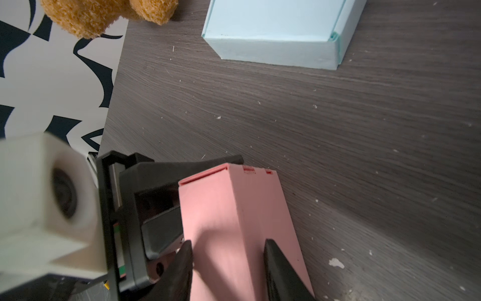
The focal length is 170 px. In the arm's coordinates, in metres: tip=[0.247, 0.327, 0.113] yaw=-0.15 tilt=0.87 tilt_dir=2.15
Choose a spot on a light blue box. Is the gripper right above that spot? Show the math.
Light blue box: at (289, 32)
Going straight down, the gripper lands at: (227, 248)
Gap right in the image ≈ 0.025 m
Gap up in the image ≈ 0.148 m
Image right, in the arm's axes = (cos(yaw), sin(yaw)) = (cos(-0.15), sin(-0.15)) = (0.989, -0.149)
Image up, in the arm's axes = (-sin(yaw), cos(yaw)) = (0.149, 0.989)
Move = gap right × image right + gap up × image up = 0.025 × (0.989, -0.149) + 0.148 × (0.149, 0.989) = (0.047, 0.143) m
Target = tip + move = (0.247, 0.327) + (0.047, 0.143) = (0.294, 0.470) m
Length of the move = √(0.047² + 0.143²) = 0.151 m
Lined up (within 0.02 m)? 0.151 ≥ 0.02, so no
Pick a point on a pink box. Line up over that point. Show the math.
Pink box: at (234, 210)
Going straight down, the gripper lands at: (227, 248)
Gap right in the image ≈ 0.007 m
Gap up in the image ≈ 0.020 m
Image right, in the arm's axes = (cos(yaw), sin(yaw)) = (cos(-0.15), sin(-0.15)) = (0.989, -0.149)
Image up, in the arm's axes = (-sin(yaw), cos(yaw)) = (0.149, 0.989)
Move = gap right × image right + gap up × image up = 0.007 × (0.989, -0.149) + 0.020 × (0.149, 0.989) = (0.010, 0.019) m
Target = tip + move = (0.247, 0.327) + (0.010, 0.019) = (0.257, 0.346) m
Length of the move = √(0.010² + 0.019²) = 0.021 m
Lined up before the move (within 0.02 m)? 0.021 ≥ 0.02, so no
